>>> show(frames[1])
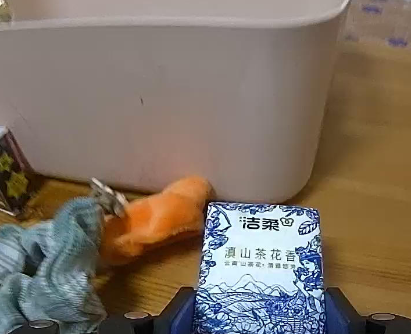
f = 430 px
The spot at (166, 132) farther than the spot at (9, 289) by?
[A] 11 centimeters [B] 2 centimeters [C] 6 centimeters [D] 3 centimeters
[D]
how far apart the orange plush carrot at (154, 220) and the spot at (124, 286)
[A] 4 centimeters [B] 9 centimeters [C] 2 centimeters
[A]
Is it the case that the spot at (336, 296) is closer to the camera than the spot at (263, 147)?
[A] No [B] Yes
[B]
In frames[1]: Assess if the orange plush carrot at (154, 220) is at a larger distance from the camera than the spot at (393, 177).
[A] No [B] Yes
[A]
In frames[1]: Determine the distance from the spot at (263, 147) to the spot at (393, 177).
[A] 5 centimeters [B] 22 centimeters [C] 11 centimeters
[C]
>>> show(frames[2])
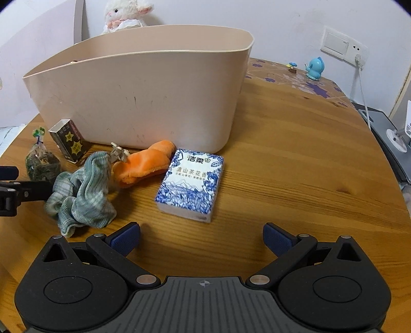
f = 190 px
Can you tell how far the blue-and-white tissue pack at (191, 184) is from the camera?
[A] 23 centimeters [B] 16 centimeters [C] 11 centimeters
[B]
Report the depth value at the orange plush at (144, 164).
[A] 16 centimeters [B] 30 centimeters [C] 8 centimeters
[A]
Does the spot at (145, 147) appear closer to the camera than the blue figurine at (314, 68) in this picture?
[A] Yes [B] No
[A]
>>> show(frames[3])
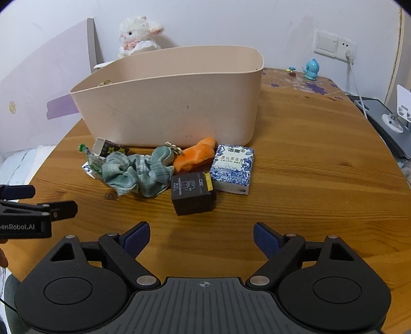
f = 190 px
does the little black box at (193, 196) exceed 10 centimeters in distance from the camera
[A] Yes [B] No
[A]
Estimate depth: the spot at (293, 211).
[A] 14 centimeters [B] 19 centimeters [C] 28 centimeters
[B]
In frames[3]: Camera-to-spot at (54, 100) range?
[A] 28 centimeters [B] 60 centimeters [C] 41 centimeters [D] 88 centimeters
[B]
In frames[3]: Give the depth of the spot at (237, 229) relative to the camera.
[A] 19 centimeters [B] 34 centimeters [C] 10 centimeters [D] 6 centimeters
[A]
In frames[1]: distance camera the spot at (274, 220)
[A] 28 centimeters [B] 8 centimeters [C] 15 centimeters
[C]
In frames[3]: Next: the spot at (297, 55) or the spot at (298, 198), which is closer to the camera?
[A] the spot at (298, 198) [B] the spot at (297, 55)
[A]
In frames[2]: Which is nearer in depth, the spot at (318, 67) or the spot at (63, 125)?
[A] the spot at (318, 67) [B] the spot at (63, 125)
[B]
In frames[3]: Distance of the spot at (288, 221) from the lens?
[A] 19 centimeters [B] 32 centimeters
[A]
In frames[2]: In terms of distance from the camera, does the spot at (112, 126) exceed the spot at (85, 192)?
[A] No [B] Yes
[B]
